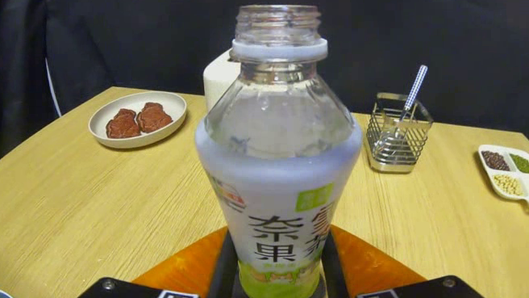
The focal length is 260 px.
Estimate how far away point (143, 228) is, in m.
0.245
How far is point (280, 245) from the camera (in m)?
0.096
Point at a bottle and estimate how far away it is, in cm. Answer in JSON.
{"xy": [279, 131], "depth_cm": 7.7}
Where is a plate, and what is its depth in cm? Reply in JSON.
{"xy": [168, 98], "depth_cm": 50.3}
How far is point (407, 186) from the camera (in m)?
0.327
